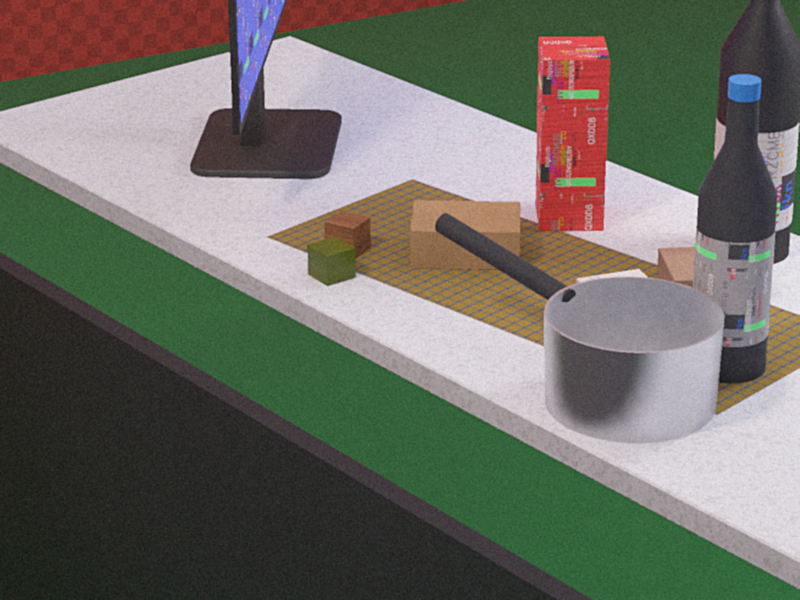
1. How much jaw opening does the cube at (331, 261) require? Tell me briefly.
My estimate is 5 centimetres.
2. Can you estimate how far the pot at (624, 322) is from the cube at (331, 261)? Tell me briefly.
Straight line: 35 centimetres.
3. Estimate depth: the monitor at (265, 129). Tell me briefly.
Roughly 285 centimetres.
